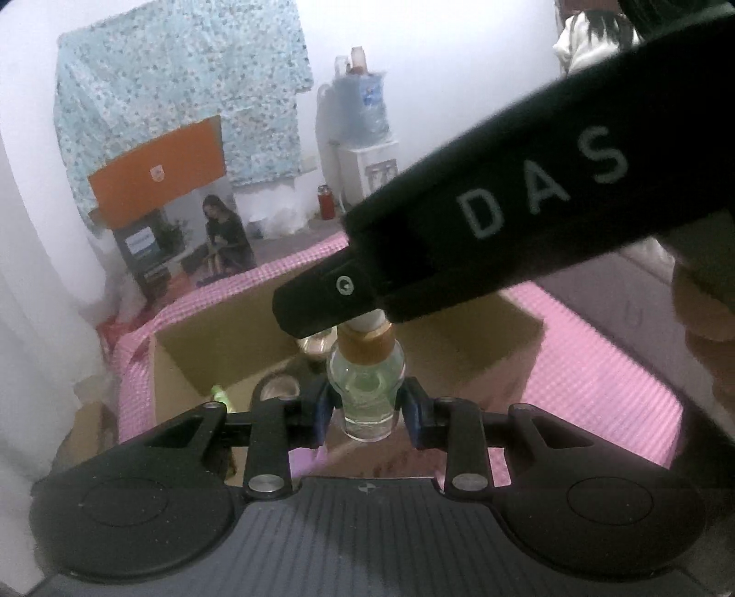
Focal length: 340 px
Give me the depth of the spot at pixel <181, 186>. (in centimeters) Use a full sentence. The estimated depth of the spot at pixel <181, 186> from the camera is 94.0 centimeters.
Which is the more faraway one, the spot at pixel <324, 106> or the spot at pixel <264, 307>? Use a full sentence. Of the spot at pixel <324, 106> and the spot at pixel <264, 307>, the more distant from the viewpoint is the spot at pixel <324, 106>.
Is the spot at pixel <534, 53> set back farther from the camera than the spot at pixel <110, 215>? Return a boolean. True
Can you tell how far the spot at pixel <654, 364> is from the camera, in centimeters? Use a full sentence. The spot at pixel <654, 364> lies at roughly 49.7 centimeters from the camera.
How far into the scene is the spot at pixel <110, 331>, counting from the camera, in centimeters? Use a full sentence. Along the camera's viewing axis, the spot at pixel <110, 331> is 109.7 centimeters out.
